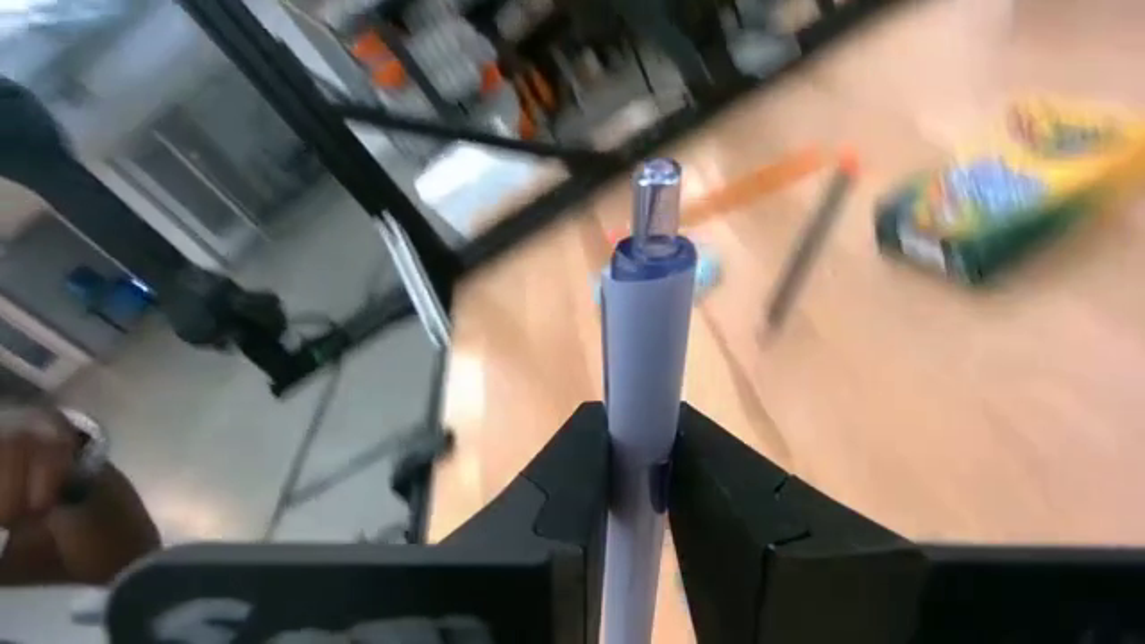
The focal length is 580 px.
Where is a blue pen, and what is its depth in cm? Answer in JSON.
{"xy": [639, 340], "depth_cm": 7.7}
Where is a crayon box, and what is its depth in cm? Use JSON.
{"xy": [1002, 186], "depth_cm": 28.6}
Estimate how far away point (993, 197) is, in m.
0.28
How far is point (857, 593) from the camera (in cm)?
4.3
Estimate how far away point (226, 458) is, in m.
2.77
